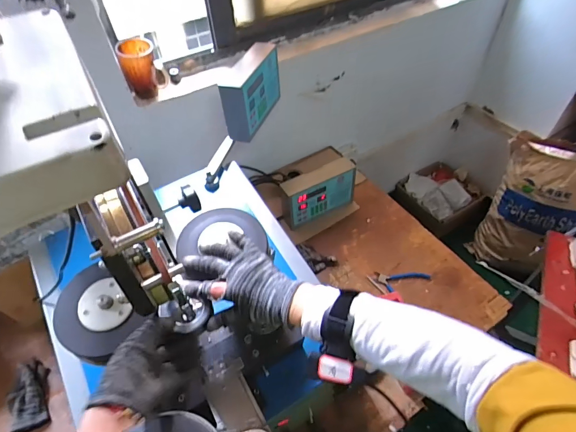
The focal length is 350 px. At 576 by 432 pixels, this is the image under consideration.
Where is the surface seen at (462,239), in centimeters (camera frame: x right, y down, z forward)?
(85.5, 11.5, 173.6)

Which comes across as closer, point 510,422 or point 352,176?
point 510,422

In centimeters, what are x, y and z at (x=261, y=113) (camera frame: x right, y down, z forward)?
(-6.8, -26.1, 90.0)

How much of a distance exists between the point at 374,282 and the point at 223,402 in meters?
0.544

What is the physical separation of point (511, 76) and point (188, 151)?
123.4cm

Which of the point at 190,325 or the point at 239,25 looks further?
the point at 239,25

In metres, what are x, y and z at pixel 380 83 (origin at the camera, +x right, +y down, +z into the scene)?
(0.320, -0.457, 1.226)

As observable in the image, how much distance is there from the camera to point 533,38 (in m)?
1.233

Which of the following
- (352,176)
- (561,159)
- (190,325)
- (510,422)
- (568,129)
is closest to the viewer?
(510,422)

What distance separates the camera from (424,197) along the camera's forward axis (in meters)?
1.672

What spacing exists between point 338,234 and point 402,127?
0.672 metres

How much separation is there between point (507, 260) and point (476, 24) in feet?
3.062

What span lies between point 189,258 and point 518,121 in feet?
4.644

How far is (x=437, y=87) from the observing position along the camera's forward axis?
4.756 feet

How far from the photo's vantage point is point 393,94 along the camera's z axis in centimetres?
130.6

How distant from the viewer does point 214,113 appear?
0.903m

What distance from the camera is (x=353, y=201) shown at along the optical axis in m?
1.120

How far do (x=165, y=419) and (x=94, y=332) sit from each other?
0.144 metres

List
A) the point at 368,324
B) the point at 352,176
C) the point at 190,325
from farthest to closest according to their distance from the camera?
the point at 352,176 > the point at 190,325 > the point at 368,324

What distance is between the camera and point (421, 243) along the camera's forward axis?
0.997 metres

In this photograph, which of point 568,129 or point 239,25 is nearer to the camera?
point 239,25

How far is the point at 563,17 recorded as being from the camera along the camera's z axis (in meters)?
1.121

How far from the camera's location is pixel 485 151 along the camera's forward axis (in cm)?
149.6
